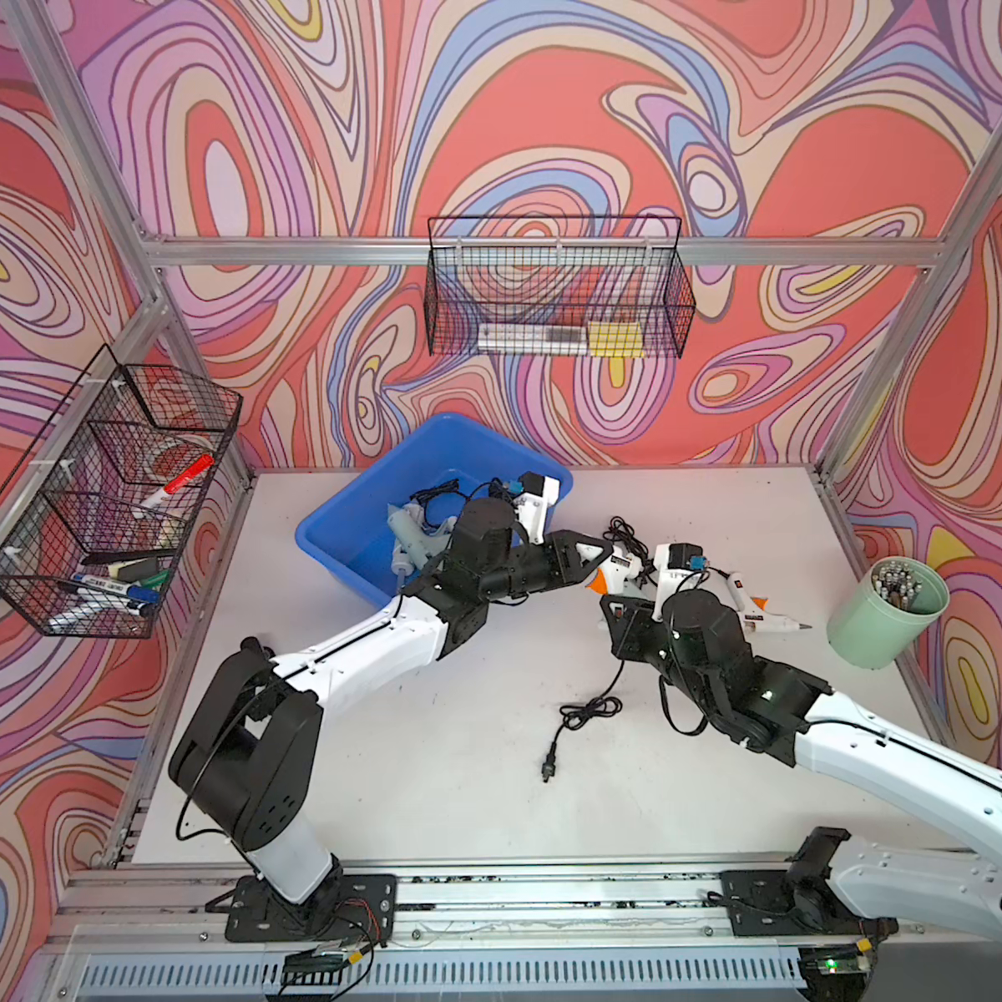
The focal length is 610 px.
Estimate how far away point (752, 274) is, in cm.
97.5
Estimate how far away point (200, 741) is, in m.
0.47
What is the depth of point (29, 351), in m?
0.72
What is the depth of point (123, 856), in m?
0.81
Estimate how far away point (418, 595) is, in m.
0.63
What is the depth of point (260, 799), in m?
0.45
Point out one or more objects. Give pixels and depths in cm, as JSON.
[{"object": "white box in basket", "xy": [547, 338], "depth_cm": 84.8}]
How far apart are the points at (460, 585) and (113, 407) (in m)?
0.54
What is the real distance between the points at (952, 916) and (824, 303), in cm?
86.7
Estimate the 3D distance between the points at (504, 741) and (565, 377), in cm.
63.7
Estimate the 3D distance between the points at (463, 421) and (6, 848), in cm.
86.5
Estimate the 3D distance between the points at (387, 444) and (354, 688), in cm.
77.7
